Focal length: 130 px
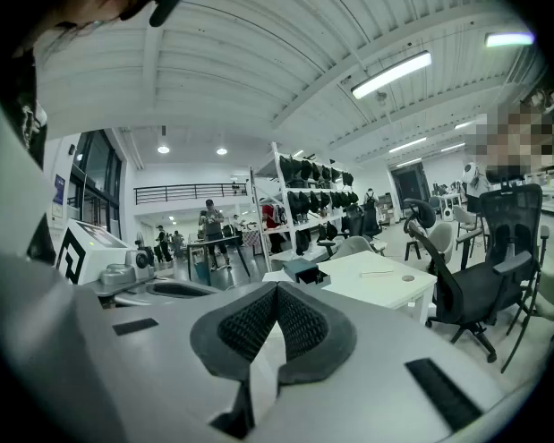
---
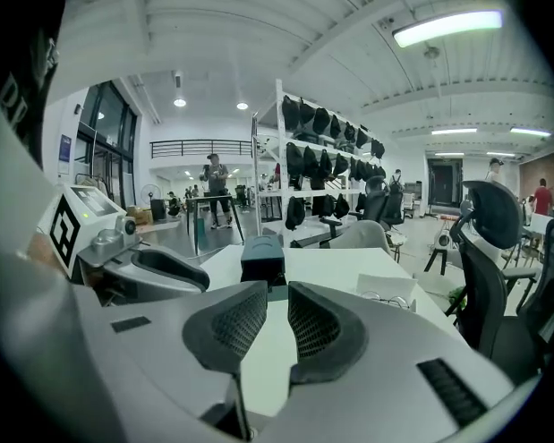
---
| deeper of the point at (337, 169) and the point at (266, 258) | the point at (337, 169) |
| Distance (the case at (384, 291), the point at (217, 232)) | 2.92 m |
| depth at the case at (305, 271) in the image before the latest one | 0.74 m |
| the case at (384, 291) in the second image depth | 0.31 m |
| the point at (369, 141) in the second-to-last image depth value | 3.20 m |
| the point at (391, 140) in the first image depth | 3.09 m |
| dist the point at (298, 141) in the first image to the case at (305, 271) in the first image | 3.27 m |
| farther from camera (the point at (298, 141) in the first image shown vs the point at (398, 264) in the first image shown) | the point at (298, 141) in the first image shown |
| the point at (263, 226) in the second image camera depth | 1.65 m |
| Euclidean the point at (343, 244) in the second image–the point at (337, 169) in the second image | 0.75 m |
